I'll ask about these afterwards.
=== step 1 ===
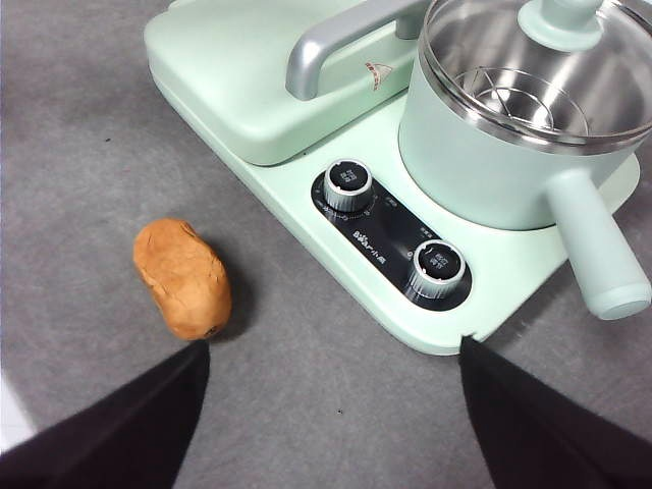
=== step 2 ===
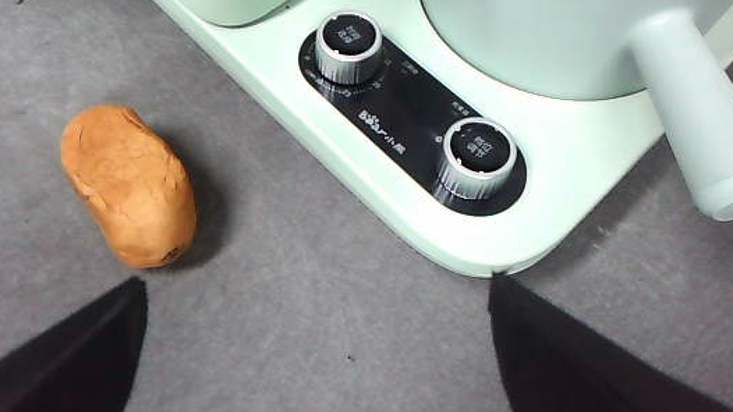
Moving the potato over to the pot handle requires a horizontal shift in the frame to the right.
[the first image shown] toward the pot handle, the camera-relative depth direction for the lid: closer
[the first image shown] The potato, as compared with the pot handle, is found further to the left in the image.
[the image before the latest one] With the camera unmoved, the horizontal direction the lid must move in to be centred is right.
